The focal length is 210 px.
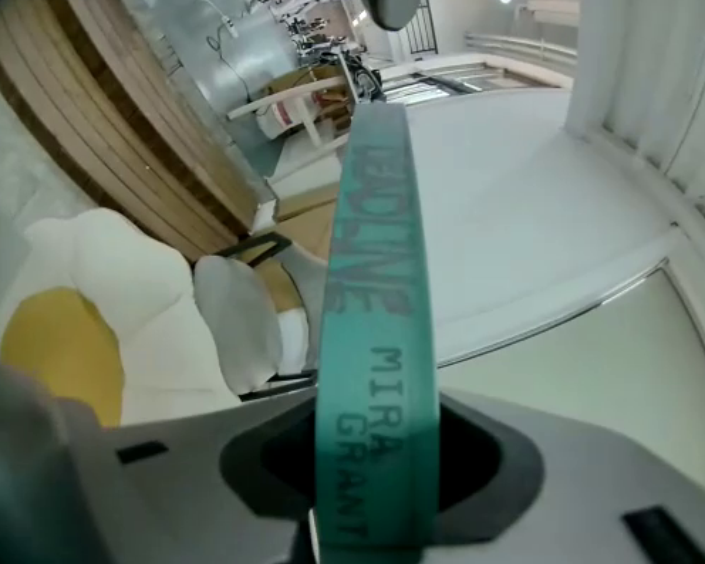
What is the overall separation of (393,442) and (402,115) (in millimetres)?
171

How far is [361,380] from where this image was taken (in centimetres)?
7.1

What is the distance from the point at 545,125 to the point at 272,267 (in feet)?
7.911

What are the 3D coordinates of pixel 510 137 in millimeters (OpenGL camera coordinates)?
(1184, 1132, -1191)

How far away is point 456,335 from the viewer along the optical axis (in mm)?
732

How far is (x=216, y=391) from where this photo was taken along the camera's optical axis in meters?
0.484

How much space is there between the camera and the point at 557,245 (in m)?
0.724

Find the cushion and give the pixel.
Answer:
(60,344)

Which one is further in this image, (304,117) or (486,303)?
(304,117)

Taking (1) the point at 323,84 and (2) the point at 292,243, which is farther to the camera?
(1) the point at 323,84

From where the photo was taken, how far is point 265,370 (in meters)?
0.695

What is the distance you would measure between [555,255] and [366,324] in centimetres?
110.5

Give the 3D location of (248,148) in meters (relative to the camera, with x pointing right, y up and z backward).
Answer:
(-0.724, 0.892, -1.264)

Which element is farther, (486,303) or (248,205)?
(248,205)

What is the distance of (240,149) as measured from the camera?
1.184 metres

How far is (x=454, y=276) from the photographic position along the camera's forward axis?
849 mm

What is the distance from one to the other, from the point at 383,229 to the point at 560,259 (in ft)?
3.572

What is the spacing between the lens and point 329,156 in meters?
1.313
